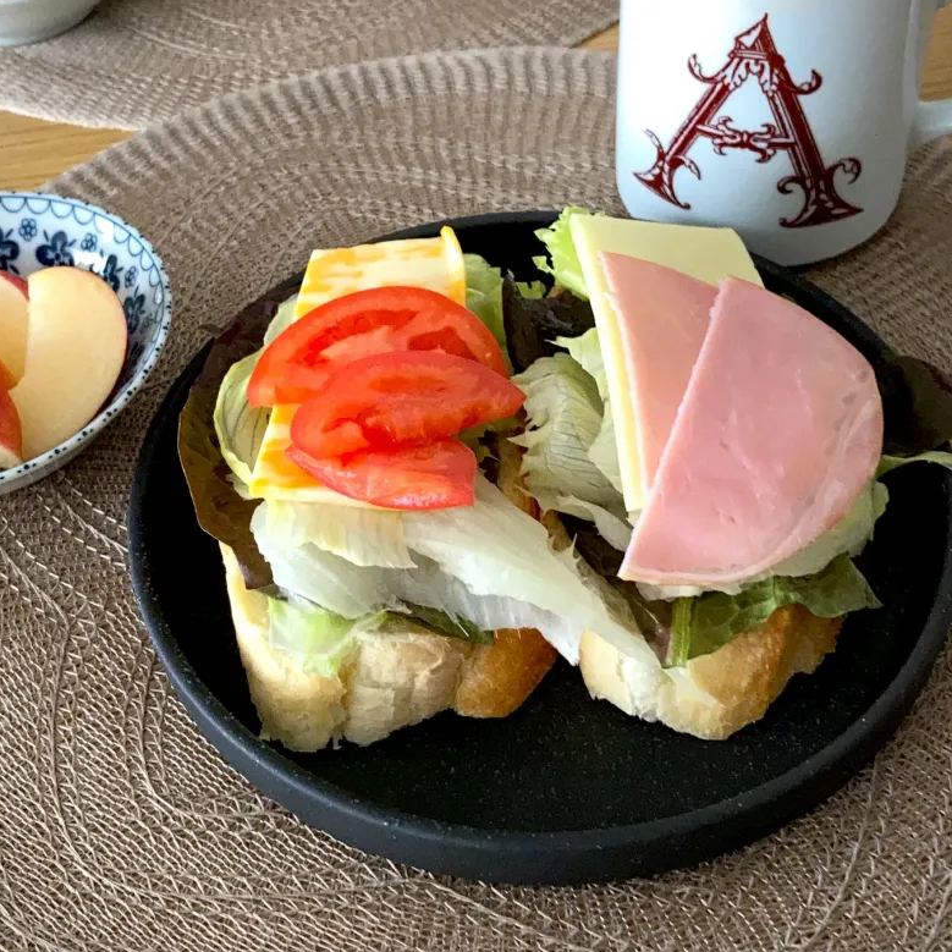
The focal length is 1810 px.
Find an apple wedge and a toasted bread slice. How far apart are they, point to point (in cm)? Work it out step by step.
Apple wedge: pixel (69, 355), depth ≈ 50.9 cm
Toasted bread slice: pixel (385, 667), depth ≈ 43.0 cm
Difference in the image plane ≈ 11.7 cm
Depth difference = 50.9 - 43.0 = 7.9 cm
Total distance = √(difference in the image plane² + depth difference²) = √(11.7² + 7.9²) = 14.1 cm
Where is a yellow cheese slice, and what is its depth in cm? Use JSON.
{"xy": [658, 249], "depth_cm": 45.3}
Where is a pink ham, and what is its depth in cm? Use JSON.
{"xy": [759, 446], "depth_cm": 40.8}
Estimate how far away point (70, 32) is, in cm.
66.4
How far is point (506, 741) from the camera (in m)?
0.435
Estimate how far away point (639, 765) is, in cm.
42.7
